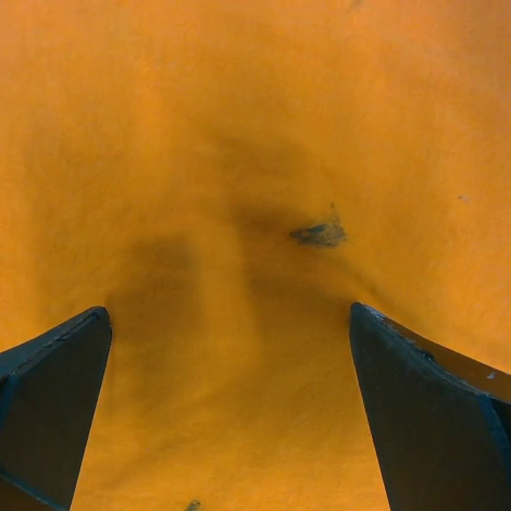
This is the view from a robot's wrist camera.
Q: sideways move needed to align with the orange fabric @ (126, 157)? Tell me briefly.
A: For the orange fabric @ (126, 157): 36mm left.
Q: What forward advance puts the fingertips level with the orange fabric @ (126, 157)? Tell me briefly.
A: 41mm from the fingertips.
